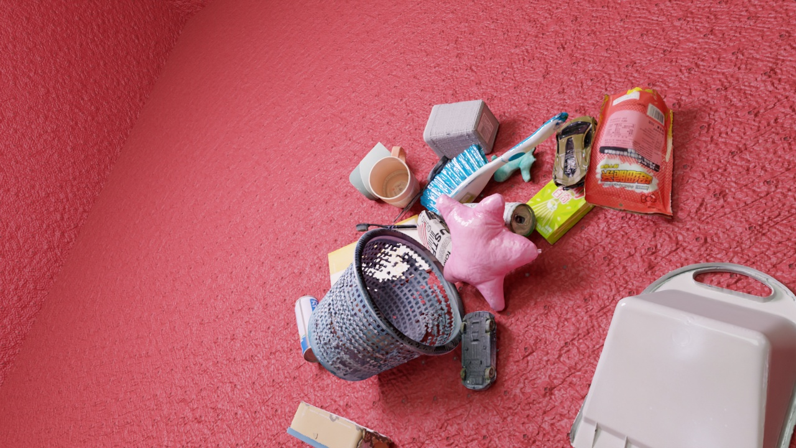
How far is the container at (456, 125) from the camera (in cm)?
112.5
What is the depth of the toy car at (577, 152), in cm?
91.6
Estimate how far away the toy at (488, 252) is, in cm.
88.6
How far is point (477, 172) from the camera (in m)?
0.988
